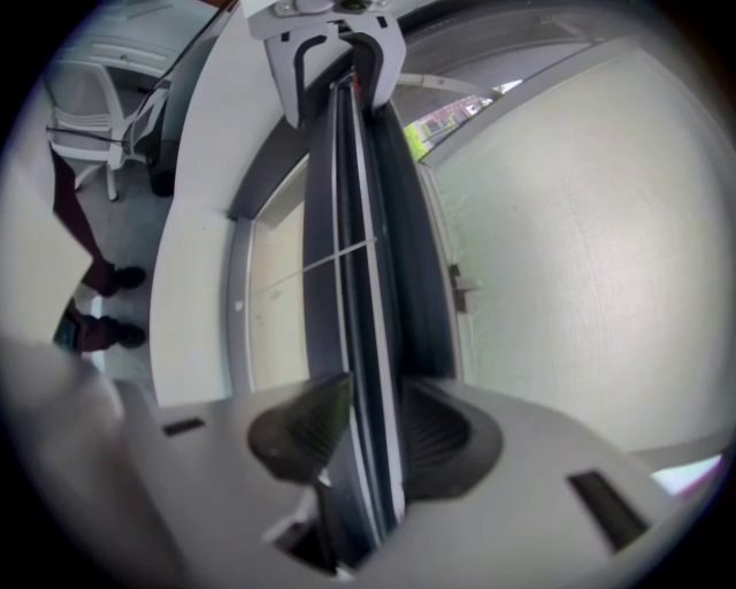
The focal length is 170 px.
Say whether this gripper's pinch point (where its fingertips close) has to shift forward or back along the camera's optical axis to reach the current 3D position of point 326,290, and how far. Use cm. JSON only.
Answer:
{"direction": "forward", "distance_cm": 4.9}

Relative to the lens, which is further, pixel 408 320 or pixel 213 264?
pixel 213 264

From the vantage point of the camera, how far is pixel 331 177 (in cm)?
16.7

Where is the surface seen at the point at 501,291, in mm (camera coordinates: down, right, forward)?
(3, 275, 315)

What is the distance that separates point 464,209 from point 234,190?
807mm

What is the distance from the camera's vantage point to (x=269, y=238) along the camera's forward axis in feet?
2.545

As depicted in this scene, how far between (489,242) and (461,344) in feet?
0.785

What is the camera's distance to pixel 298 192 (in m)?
0.595

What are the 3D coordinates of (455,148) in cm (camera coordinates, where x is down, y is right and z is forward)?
(-39.9, 23.8, 37.9)

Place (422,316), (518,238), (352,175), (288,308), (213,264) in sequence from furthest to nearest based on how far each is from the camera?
(288,308), (213,264), (518,238), (352,175), (422,316)

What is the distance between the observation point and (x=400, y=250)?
12.7 cm

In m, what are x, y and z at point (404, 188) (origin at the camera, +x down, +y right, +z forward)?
(-0.084, 0.027, 0.128)

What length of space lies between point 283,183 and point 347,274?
594 millimetres

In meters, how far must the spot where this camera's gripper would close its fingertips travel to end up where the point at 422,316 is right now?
0.055

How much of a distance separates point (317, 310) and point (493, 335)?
366 mm

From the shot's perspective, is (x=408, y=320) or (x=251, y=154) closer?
(x=408, y=320)

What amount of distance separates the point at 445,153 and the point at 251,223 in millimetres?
817

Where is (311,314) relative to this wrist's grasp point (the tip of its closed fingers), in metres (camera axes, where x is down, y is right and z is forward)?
(-0.028, -0.056, 0.066)

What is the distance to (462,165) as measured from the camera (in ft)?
1.234

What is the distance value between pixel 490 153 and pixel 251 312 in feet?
3.146

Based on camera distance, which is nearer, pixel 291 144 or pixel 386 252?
pixel 386 252

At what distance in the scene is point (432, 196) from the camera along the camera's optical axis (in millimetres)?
429

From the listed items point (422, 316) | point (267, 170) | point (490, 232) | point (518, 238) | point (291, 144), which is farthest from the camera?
point (267, 170)

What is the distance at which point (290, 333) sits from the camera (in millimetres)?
757

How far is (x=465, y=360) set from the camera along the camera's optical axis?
1.145 ft

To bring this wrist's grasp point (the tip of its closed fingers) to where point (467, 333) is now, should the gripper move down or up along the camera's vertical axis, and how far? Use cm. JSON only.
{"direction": "down", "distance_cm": 4.5}

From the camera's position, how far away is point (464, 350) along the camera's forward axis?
0.354 metres
